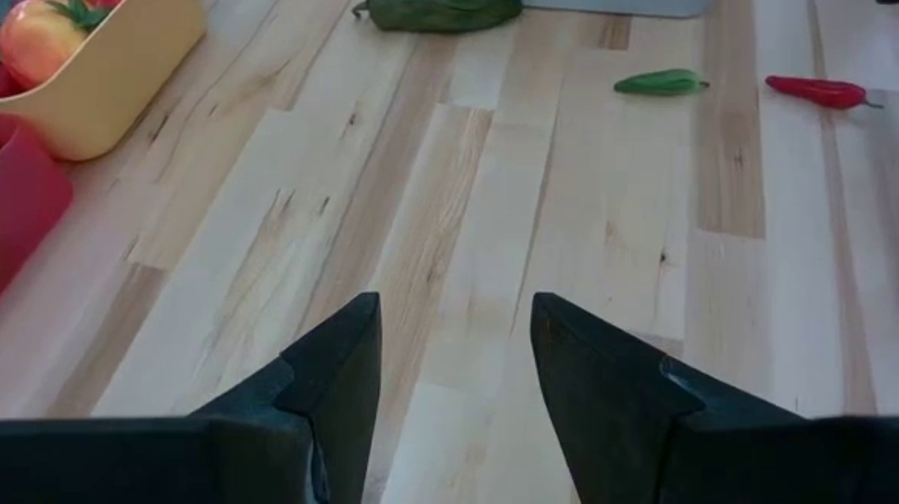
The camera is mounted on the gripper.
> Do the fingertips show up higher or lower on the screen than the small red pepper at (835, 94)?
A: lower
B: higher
A
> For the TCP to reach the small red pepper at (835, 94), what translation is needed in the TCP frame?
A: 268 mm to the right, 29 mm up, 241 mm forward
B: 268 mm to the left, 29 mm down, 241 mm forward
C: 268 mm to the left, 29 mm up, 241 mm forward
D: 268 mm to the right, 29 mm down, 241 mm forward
A
